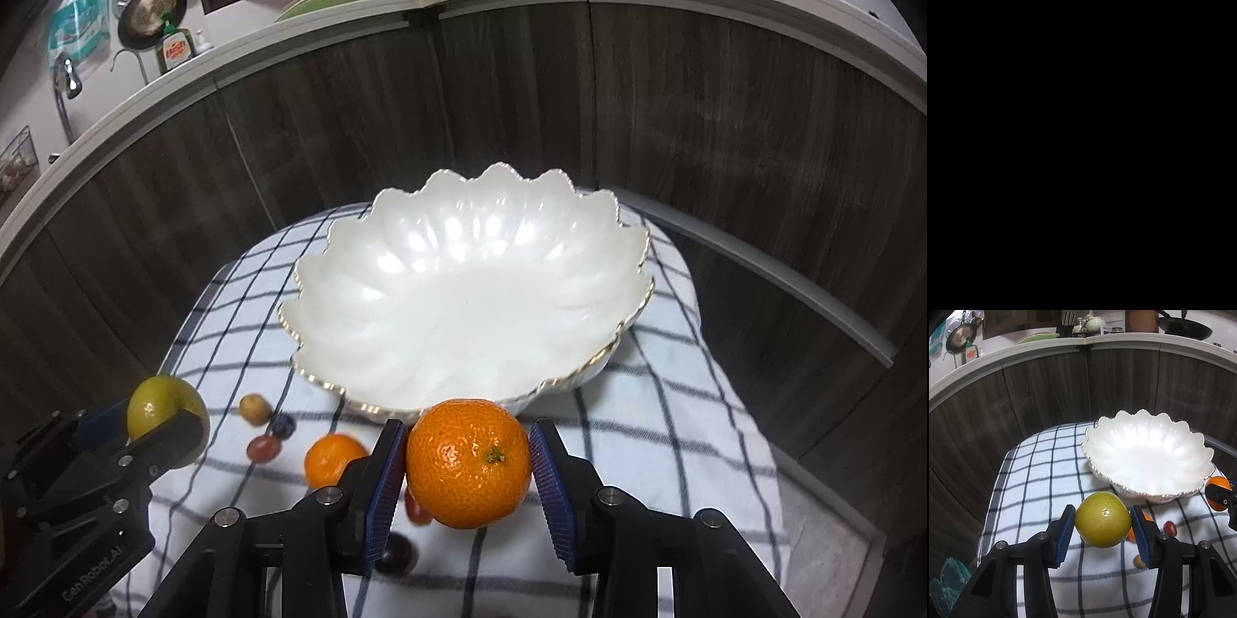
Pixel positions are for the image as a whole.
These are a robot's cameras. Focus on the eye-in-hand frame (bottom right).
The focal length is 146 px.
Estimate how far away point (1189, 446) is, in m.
0.312
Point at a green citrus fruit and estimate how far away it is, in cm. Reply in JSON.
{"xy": [1103, 519], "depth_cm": 9.6}
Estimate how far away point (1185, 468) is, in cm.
29.3
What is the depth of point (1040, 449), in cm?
37.9
